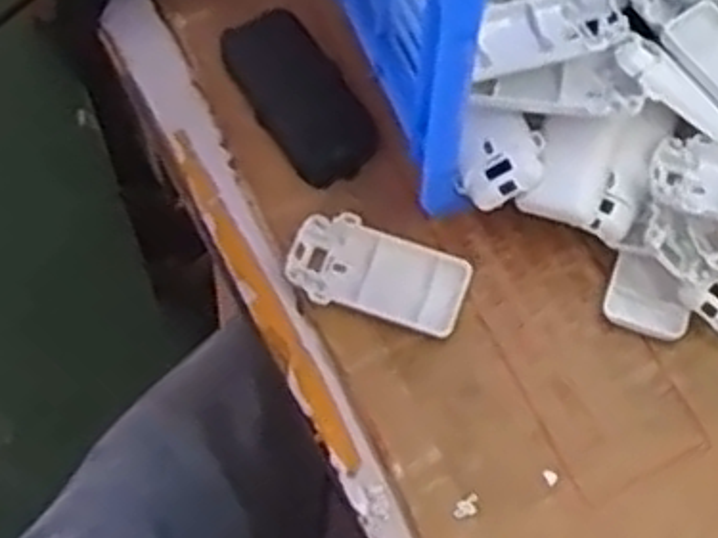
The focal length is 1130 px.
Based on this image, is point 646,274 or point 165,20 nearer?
point 646,274

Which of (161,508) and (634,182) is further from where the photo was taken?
(161,508)

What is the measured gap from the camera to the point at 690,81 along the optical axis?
1.883 feet

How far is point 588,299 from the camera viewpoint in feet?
1.996

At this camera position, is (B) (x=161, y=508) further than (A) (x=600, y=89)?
Yes

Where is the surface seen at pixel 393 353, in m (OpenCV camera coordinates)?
(0.018, 0.045, 0.601)

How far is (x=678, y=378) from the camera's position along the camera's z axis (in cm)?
59.1

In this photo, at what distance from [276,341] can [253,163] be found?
0.109m

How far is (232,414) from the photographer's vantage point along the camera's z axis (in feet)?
2.475

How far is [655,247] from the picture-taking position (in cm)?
57.8

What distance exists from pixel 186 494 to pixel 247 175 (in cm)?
18.2

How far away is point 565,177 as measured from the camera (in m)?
0.579

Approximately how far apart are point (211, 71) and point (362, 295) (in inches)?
6.82

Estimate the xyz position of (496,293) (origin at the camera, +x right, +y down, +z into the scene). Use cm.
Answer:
(7.5, 1.4, 61.0)

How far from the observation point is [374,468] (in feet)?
1.893

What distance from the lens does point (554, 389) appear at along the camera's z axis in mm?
589

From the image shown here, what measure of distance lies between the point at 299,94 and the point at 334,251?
0.315 feet

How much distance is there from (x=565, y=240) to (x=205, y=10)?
0.260 meters

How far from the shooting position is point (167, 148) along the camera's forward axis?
2.139ft

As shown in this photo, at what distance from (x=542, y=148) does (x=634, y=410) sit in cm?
14.6

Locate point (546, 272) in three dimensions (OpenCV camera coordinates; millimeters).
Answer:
(103, 2, 614)
